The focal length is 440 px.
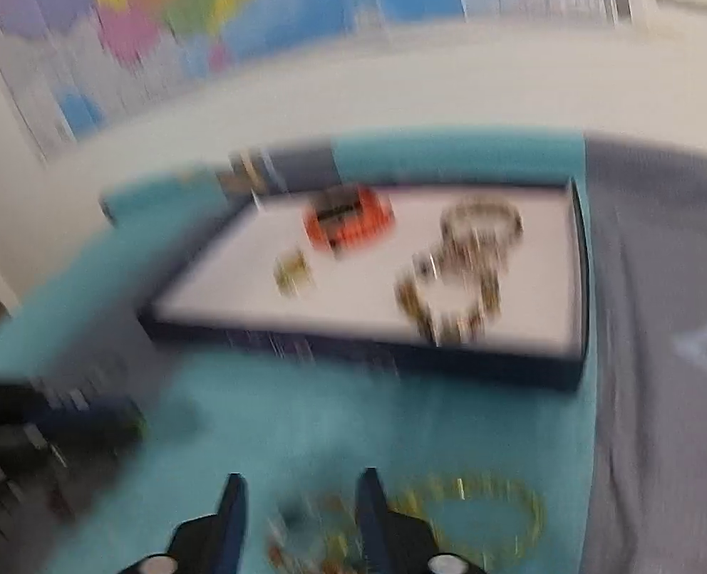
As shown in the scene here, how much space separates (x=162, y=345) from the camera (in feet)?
0.998

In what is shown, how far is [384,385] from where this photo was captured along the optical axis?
223 millimetres

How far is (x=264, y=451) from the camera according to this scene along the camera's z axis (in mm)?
204

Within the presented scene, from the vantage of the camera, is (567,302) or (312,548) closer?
(312,548)

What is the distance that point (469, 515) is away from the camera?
0.154 m

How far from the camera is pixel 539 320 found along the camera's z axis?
234 mm

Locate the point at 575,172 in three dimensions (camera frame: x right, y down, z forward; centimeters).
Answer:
(20.4, -11.3, 35.8)

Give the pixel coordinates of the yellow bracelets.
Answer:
(472,513)

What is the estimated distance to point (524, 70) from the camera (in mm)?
344

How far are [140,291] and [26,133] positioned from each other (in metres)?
0.598

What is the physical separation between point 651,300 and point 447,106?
26.2 centimetres

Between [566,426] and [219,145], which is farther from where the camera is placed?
[219,145]

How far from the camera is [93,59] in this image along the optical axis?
495 mm

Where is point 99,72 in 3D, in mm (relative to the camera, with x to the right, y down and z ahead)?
(-348, -337, 509)

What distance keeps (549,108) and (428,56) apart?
11.9 centimetres

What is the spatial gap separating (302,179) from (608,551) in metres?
0.449

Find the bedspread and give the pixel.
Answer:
(675, 528)

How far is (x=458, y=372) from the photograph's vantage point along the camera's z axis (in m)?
0.206

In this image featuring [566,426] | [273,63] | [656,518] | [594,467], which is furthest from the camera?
[273,63]
